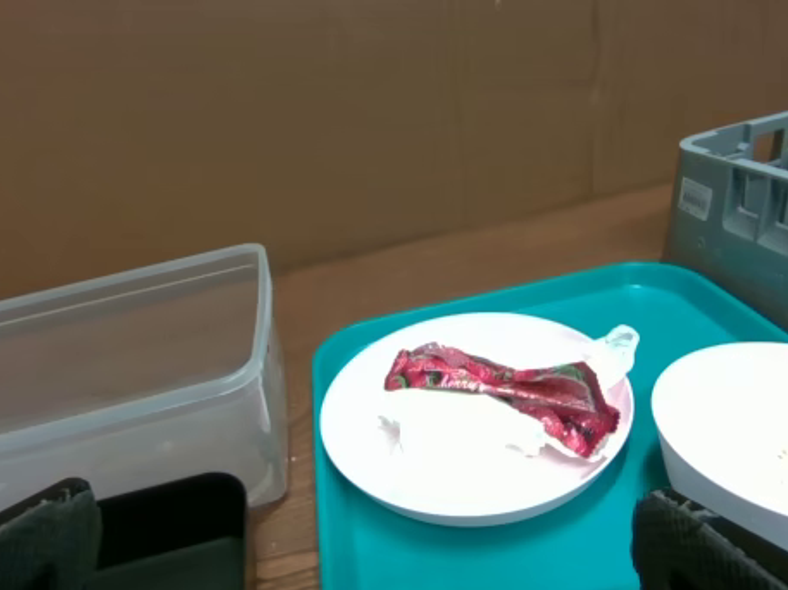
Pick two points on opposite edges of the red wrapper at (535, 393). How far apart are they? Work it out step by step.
Real span ≈ 12.7 cm
Edge pixels: (412, 350), (618, 422)
Span in the image = sqrt((618 - 412)^2 + (422 - 350)^2) = 218 px
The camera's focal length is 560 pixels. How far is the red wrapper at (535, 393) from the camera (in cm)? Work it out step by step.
Depth = focal length * real span / span in the image = 560 * 12.7 / 218 = 32.6 cm
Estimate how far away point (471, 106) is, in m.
0.562
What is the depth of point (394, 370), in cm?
35.4
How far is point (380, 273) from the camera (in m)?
0.568
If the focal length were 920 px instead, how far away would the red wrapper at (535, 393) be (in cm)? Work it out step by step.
Depth = focal length * real span / span in the image = 920 * 12.7 / 218 = 53.6 cm
